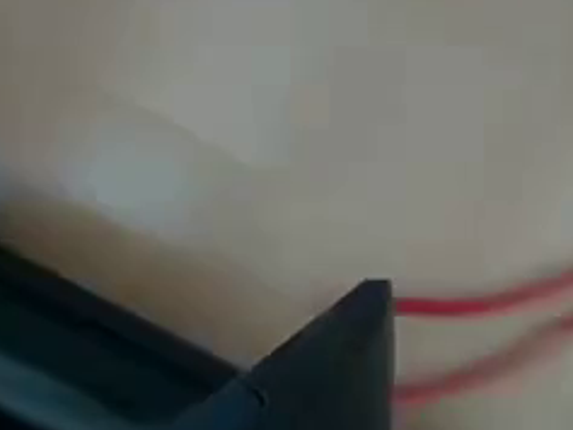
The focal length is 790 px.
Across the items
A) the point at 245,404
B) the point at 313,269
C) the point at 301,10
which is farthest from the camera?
the point at 313,269

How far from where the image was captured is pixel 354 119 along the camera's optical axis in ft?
0.498

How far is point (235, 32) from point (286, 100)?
0.016m

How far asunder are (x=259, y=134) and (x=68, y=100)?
40 mm

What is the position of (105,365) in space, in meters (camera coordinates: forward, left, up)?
(0.188, 0.040, -0.034)

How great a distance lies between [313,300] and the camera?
0.181 meters

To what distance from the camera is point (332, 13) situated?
14.0 cm

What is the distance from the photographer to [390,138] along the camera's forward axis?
0.499ft

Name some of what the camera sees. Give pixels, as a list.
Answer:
- red band (540,317)

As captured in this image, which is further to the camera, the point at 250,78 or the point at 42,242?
the point at 42,242

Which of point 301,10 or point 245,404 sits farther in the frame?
point 301,10

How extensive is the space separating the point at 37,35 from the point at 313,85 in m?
0.055

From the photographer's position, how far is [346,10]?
0.139 meters

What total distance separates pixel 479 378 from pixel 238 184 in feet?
0.238

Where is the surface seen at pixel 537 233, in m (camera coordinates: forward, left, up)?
(0.155, -0.052, -0.004)

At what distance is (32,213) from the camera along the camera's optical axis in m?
0.188

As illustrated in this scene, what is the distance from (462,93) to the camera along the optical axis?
0.466 ft

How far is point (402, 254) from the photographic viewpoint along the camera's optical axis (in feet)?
0.549
